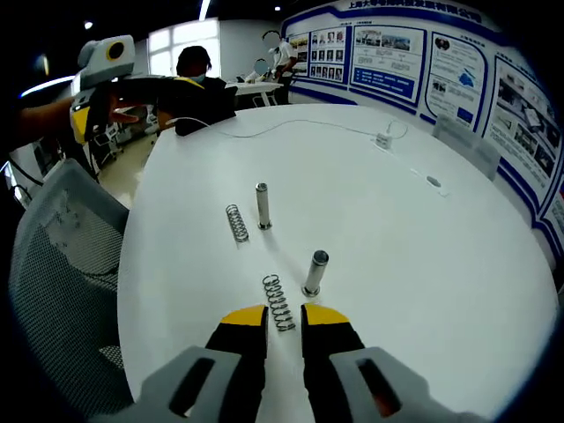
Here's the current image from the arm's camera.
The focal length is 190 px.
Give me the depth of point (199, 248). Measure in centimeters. 19.5 cm
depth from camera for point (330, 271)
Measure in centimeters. 17.9 cm
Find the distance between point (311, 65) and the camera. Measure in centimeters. 264.9 cm
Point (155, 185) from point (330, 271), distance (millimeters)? 335 mm
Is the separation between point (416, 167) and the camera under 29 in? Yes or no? yes
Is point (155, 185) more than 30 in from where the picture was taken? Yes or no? no
